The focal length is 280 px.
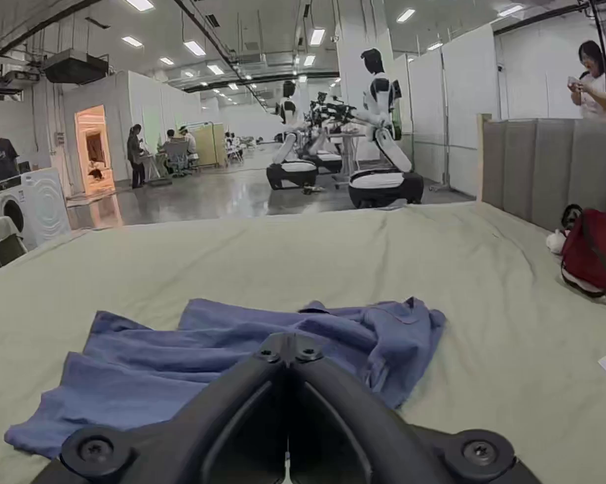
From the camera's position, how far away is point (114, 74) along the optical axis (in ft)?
16.890

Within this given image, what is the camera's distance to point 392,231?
82.7 centimetres

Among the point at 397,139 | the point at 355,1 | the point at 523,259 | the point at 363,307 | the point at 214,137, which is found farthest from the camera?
the point at 214,137

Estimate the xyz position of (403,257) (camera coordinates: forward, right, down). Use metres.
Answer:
(0.654, 0.243, 0.040)

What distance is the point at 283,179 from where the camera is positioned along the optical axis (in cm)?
386.5

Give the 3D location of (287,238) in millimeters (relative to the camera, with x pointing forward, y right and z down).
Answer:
(842, -47, -11)

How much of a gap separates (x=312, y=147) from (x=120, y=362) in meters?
4.904

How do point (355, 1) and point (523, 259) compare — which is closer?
point (523, 259)

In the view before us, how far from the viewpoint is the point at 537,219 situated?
711 millimetres

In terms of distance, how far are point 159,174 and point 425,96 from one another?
20.711 feet

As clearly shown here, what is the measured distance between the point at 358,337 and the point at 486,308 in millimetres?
273

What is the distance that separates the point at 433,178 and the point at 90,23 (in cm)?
951.2

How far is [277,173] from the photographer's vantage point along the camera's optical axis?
3.778 metres

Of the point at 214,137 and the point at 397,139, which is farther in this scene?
the point at 214,137

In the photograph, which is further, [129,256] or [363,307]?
[129,256]

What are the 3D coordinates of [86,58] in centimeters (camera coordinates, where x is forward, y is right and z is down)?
(424.1, -506.8, -419.0)

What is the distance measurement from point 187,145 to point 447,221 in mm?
7032

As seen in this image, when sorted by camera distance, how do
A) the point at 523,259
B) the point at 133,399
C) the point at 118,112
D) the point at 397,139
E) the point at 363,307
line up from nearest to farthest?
1. the point at 133,399
2. the point at 363,307
3. the point at 523,259
4. the point at 397,139
5. the point at 118,112

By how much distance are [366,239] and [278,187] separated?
3215 millimetres

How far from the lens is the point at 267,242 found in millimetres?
815

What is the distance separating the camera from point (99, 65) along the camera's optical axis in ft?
15.719

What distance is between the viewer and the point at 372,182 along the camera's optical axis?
2.476 m

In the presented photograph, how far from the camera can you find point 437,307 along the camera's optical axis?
1.485ft
